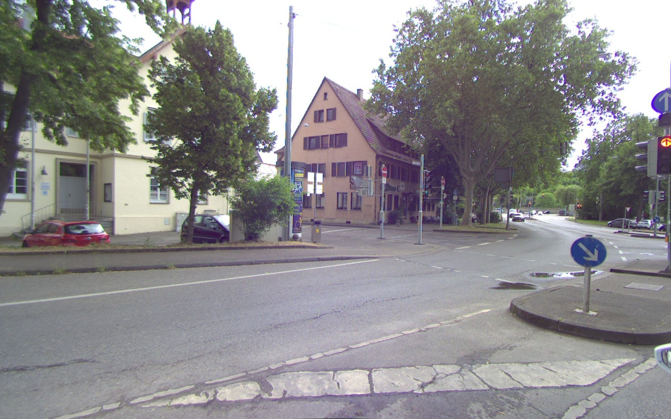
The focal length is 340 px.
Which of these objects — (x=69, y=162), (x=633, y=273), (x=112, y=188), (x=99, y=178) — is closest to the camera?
(x=633, y=273)

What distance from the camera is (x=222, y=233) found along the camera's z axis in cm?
1568

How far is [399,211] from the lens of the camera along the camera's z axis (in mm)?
36638

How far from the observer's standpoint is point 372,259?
33.2 ft

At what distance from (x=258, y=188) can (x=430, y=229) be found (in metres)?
16.4

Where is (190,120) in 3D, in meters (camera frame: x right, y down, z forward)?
(-4.27, -2.53, 9.97)

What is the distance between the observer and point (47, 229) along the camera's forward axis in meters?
12.7

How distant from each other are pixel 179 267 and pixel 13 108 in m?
7.76

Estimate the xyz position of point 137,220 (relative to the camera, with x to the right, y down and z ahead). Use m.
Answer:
(-12.39, 0.49, 21.28)

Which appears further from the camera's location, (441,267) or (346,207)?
(346,207)

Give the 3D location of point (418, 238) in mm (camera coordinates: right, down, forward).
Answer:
(4416, 1374, 18803)

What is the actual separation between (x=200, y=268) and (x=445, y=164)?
32184mm

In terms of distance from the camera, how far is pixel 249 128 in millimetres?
11163

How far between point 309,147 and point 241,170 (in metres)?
25.4

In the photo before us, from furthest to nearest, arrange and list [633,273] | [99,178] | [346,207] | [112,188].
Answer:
[346,207] > [99,178] > [112,188] > [633,273]

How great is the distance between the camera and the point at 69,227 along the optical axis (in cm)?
1219

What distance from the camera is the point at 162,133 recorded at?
10904 mm

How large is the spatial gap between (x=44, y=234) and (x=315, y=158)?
25.7 meters

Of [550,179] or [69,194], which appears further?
[550,179]

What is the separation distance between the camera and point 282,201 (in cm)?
1257

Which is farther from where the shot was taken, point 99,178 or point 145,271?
point 99,178

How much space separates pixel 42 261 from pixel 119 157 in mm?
15160

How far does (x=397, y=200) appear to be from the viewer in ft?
122
